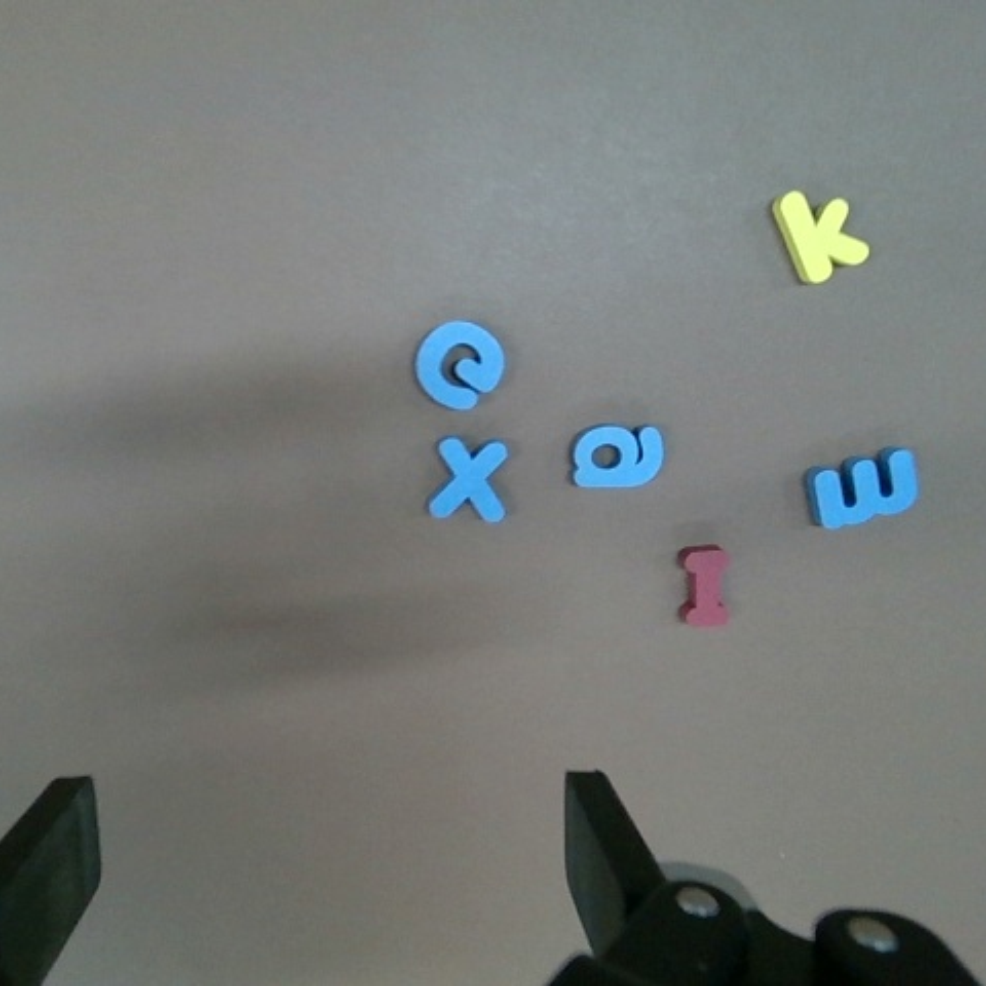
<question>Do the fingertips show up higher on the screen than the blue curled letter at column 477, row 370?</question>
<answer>no</answer>
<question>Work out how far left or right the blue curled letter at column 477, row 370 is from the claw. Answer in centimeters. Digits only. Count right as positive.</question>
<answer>+4.7</answer>
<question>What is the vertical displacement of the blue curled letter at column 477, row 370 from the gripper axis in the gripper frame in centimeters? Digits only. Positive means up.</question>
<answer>+9.1</answer>
